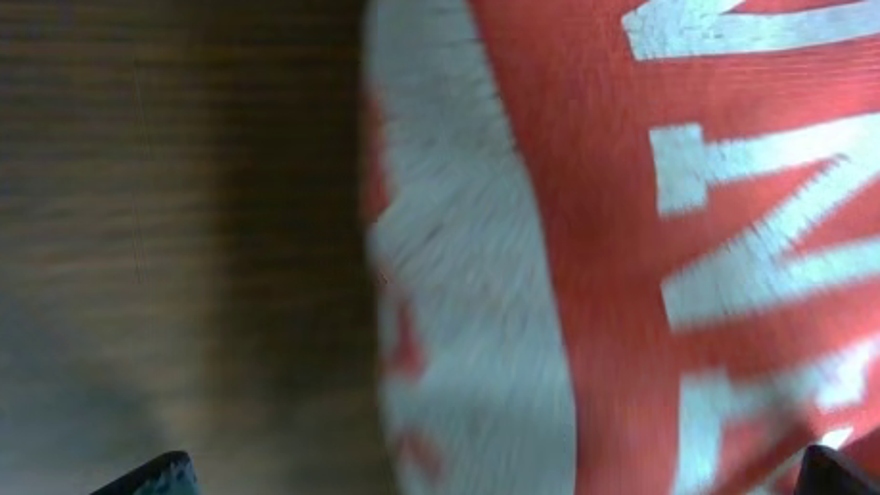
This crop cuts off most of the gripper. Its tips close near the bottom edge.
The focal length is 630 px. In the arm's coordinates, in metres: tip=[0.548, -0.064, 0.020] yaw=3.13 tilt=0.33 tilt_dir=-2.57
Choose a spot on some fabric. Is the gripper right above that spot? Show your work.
Fabric: pixel (741, 187)
Going straight down, the gripper lands at: (495, 482)
Gap right in the image ≈ 0.022 m
Gap up in the image ≈ 0.048 m
Image right, in the arm's axes = (cos(yaw), sin(yaw)) = (cos(3.13), sin(3.13)) = (-1.000, 0.012)
Image up, in the arm's axes = (-sin(yaw), cos(yaw)) = (-0.012, -1.000)
Move = gap right · image right + gap up · image up = 0.022 · (-1.000, 0.012) + 0.048 · (-0.012, -1.000) = (-0.023, -0.048) m
Target = tip + move = (0.548, -0.064) + (-0.023, -0.048) = (0.525, -0.112) m
Distance to move = √((-0.023)² + (-0.048)²) = 0.053 m
Lined up (within 0.02 m)? 0.053 ≥ 0.02, so no
